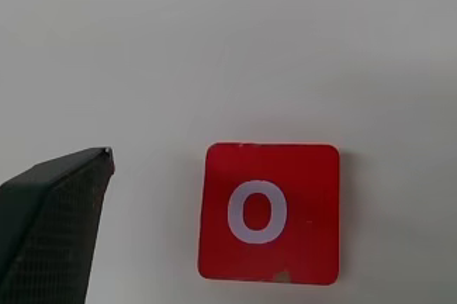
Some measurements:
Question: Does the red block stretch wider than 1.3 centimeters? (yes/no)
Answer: Yes.

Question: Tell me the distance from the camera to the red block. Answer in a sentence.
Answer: The red block has a depth from the camera of 11.8 centimeters.

